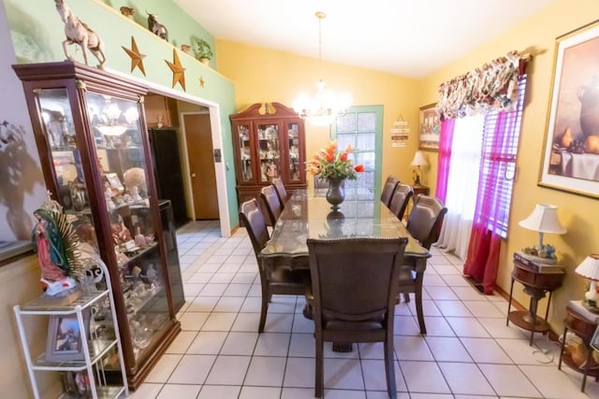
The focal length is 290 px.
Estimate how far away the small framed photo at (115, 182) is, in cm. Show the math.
Edges: (110, 172), (120, 192)
Actual size: about 13.1 cm
Apparent size = sqrt((120 - 110)^2 + (192 - 172)^2) = 22 px
Distance from the camera = focal length * actual size / apparent size = 290 * 13.1 / 22 = 172.7 cm
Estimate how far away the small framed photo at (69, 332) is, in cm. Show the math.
Edges: (67, 315), (67, 362)
Actual size: about 23.5 cm
Apparent size = 362 - 315 = 47 px
Distance from the camera = focal length * actual size / apparent size = 290 * 23.5 / 47 = 145.0 cm
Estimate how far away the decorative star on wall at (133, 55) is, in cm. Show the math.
Edges: (131, 36), (146, 75)
Actual size: about 33.5 cm
Apparent size = sqrt((146 - 131)^2 + (75 - 36)^2) = 42 px
Distance from the camera = focal length * actual size / apparent size = 290 * 33.5 / 42 = 231.3 cm
